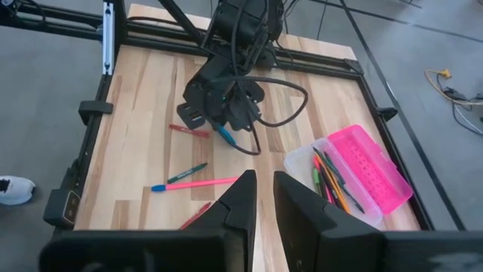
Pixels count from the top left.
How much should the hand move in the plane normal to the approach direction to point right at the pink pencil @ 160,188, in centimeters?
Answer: 16.2 cm left, 19.2 cm down
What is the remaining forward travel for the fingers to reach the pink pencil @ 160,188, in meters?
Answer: about 0.296 m
